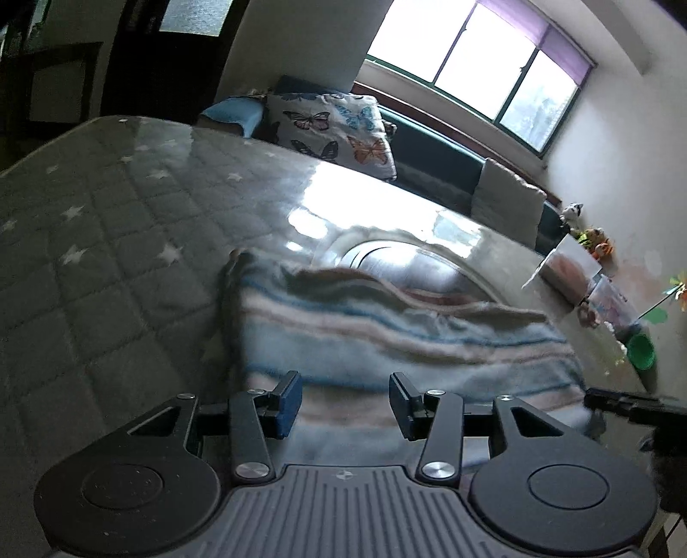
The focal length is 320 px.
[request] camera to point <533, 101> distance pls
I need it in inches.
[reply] Estimated at 85.2 inches.
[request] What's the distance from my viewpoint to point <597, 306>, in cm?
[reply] About 161.5 centimetres from the camera.
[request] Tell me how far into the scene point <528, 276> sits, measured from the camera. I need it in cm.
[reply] Around 55.9 centimetres.
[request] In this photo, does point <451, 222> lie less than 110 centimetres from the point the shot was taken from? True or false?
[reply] true
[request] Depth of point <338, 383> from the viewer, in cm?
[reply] I'd say 18.9 centimetres.
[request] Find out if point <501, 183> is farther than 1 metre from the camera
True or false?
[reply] true
